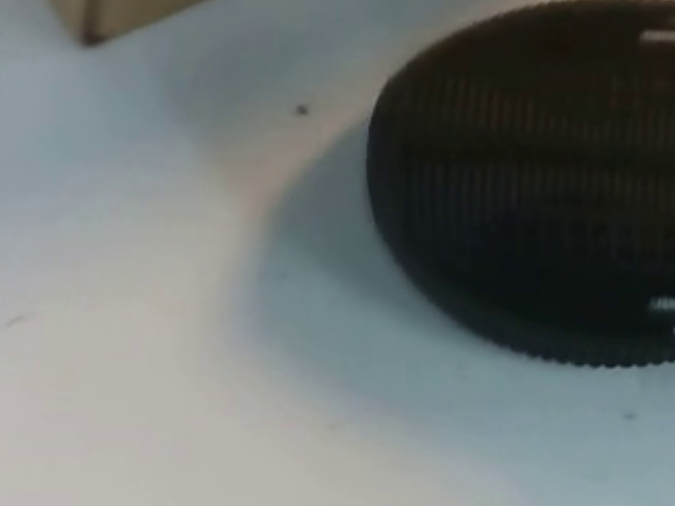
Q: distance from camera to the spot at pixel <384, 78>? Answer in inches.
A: 13.5 inches
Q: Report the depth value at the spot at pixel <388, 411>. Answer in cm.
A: 32.4 centimeters
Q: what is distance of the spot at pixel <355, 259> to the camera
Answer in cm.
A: 33.1 centimeters
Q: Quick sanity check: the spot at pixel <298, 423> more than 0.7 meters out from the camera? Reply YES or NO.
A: NO
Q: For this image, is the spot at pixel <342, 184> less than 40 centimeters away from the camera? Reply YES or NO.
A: YES
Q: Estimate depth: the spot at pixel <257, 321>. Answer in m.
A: 0.321 meters
